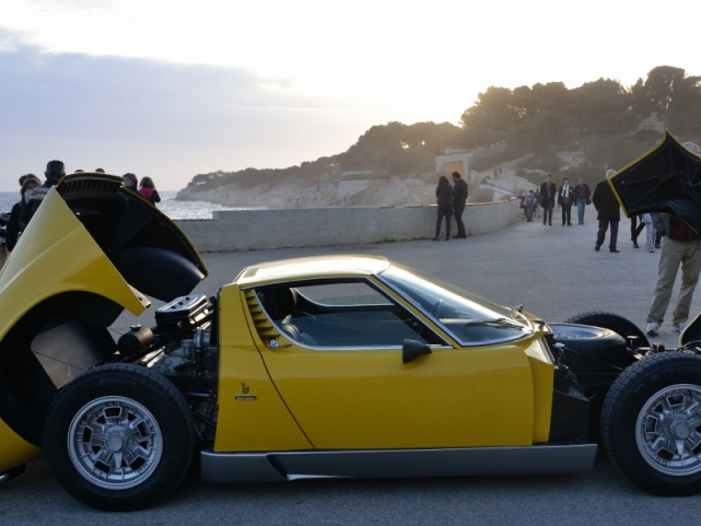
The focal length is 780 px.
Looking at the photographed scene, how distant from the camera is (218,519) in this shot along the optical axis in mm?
4135

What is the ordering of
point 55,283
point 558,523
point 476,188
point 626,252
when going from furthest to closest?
point 476,188 > point 626,252 > point 55,283 > point 558,523

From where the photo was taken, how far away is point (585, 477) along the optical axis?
445 cm

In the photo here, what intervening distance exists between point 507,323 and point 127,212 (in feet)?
9.97

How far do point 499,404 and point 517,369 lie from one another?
0.70ft

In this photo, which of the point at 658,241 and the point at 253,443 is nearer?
the point at 253,443

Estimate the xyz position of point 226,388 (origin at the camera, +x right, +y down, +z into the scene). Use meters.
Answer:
(-0.67, 0.68, 4.25)

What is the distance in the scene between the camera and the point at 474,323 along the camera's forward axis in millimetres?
4466

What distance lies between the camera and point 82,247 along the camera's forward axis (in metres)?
4.78

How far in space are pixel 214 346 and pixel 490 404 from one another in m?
1.61

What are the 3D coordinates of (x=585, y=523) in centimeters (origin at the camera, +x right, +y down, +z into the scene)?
(119, 132, 385)

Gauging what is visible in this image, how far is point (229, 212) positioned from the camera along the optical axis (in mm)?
17975

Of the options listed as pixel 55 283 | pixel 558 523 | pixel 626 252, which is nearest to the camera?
pixel 558 523

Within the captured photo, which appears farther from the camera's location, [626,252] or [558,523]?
[626,252]

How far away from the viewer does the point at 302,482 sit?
4585 millimetres

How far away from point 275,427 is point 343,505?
58 centimetres

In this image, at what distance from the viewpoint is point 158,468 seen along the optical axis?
4.23 metres

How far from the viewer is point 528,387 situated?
413 cm

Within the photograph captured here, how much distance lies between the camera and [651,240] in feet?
55.9

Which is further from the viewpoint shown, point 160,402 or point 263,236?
point 263,236

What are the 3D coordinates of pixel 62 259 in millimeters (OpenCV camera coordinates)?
(-1704, -16, 4737)

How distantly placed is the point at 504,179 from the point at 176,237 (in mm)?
67241

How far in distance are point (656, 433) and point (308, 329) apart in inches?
79.6
